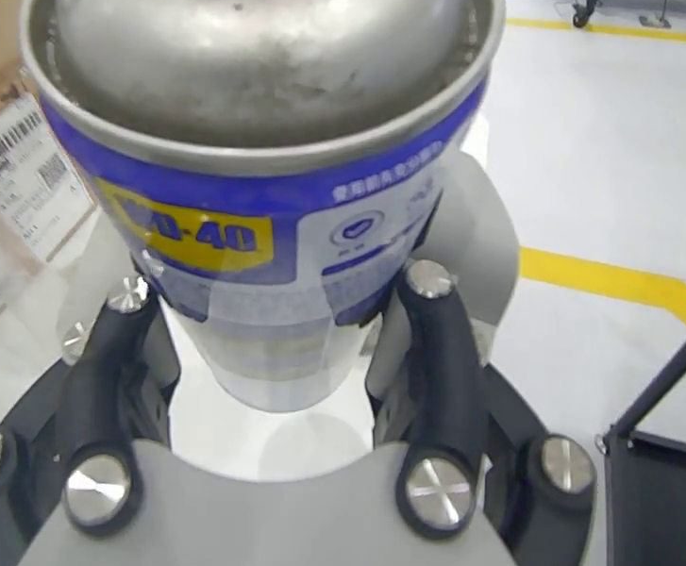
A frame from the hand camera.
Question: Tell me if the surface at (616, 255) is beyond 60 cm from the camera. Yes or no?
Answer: yes

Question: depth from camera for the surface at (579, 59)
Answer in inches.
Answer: 71.9 in

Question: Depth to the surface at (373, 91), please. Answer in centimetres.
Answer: 5.0 cm

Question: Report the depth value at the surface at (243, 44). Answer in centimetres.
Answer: 4.4 cm

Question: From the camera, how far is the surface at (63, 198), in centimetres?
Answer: 36.1 cm

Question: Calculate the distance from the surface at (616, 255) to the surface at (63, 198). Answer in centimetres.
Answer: 131.6 cm

